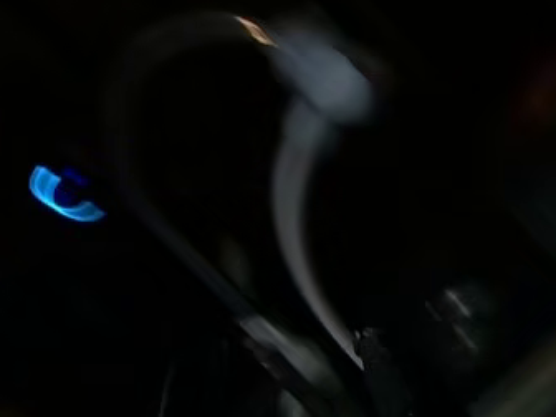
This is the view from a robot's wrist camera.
3D dist the surface at (x=277, y=207) to the surface at (x=293, y=245): 2.7 cm
Euclidean the surface at (x=488, y=364)–the surface at (x=293, y=229): 17.4 cm
distance from camera to the surface at (x=235, y=297): 46.8 cm
the surface at (x=488, y=364) rearward offset from the surface at (x=277, y=207): 7.7 cm
range to the surface at (x=293, y=229): 37.4 cm
the surface at (x=293, y=245) z-depth: 37.9 cm
the surface at (x=406, y=393) camera range: 8.6 cm
viewer distance to the surface at (x=297, y=111): 34.1 cm
